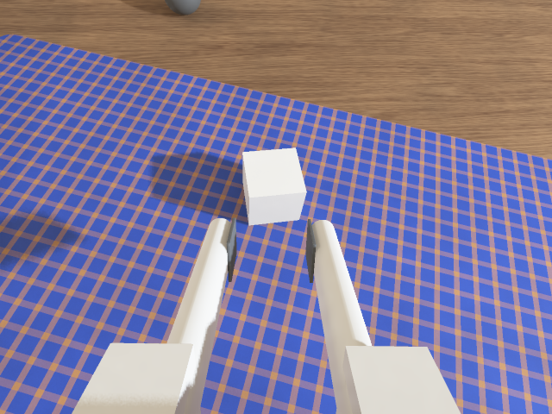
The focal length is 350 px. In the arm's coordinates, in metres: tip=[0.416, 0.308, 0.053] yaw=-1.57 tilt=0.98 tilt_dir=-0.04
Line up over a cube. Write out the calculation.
Cube: at (272, 185)
Going straight down, the gripper lands at: (264, 289)
Gap right in the picture ≈ 0.003 m
Gap up in the picture ≈ 0.062 m
Picture right, in the arm's axes = (cos(yaw), sin(yaw)) = (cos(-1.57), sin(-1.57)) = (0.001, -1.000)
Picture up, in the arm's axes = (-sin(yaw), cos(yaw)) = (1.000, 0.001)
Move = gap right × picture right + gap up × picture up = 0.003 × (0.001, -1.000) + 0.062 × (1.000, 0.001) = (0.062, -0.003) m
Goal = tip + move = (0.416, 0.308) + (0.062, -0.003) = (0.478, 0.305) m
Distance to move = √(0.062² + (-0.003)²) = 0.062 m
Lined up before moving (within 0.02 m)? 0.062 ≥ 0.02, so no
